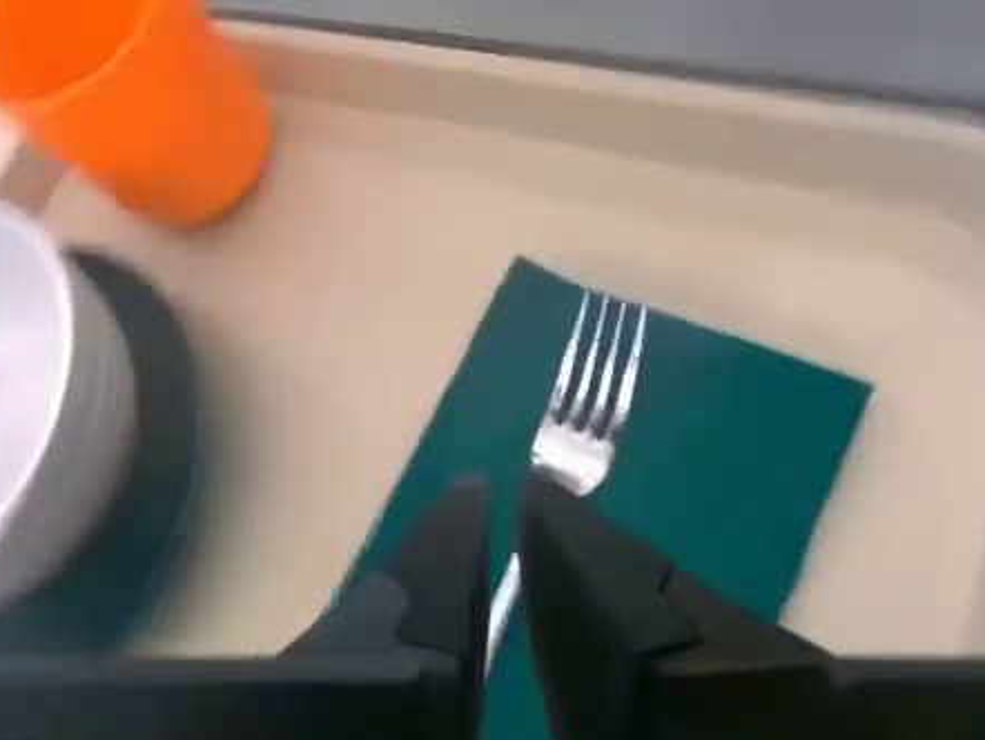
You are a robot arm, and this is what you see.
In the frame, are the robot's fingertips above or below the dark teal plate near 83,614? above
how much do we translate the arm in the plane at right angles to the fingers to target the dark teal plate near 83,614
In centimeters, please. left 13.6; down 10.6
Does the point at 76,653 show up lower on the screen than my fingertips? yes
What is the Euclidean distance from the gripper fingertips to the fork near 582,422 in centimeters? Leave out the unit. 12.8
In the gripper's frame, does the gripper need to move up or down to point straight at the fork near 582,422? down
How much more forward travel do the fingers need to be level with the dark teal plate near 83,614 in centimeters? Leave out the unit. 11.5
